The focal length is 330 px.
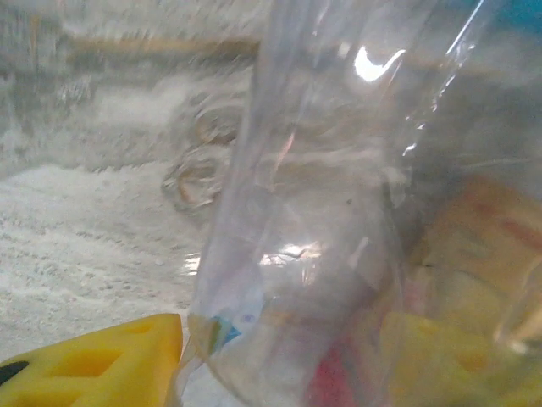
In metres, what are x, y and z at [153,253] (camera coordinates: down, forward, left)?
(0.023, 0.151, 0.055)

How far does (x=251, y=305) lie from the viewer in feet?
0.53

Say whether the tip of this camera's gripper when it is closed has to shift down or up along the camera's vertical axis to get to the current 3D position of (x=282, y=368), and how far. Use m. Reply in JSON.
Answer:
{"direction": "down", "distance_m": 0.051}

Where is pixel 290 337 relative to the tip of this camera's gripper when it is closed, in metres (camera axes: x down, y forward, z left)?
(0.033, 0.078, -0.006)

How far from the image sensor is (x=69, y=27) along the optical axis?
113mm

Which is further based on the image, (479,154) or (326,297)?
(326,297)

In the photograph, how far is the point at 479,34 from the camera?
12.5 centimetres

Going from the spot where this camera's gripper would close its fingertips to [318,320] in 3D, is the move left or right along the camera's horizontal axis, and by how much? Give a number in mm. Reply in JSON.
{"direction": "right", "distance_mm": 21}

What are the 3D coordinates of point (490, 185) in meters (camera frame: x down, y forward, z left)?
(-0.009, 0.150, -0.098)

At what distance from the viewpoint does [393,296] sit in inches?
6.67

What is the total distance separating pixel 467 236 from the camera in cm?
16.0

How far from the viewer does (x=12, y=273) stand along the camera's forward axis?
5.85 inches

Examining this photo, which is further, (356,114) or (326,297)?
(326,297)

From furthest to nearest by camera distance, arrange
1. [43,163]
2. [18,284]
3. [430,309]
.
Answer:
[430,309], [18,284], [43,163]

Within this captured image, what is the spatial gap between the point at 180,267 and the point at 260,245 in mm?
40

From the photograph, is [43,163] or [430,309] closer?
[43,163]

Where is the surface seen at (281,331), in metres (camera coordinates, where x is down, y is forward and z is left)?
(0.065, 0.169, -0.003)

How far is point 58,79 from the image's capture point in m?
0.12

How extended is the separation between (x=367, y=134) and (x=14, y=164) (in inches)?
5.55

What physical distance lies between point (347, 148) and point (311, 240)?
44 mm

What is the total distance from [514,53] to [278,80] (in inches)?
3.70

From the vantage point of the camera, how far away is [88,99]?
4.84 inches

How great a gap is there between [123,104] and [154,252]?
0.07 meters

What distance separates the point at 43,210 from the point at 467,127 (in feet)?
0.60

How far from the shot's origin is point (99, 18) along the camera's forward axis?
0.11 m

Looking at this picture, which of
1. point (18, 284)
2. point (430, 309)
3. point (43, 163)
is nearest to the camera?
point (43, 163)

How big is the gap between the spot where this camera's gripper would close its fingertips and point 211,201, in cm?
6.8
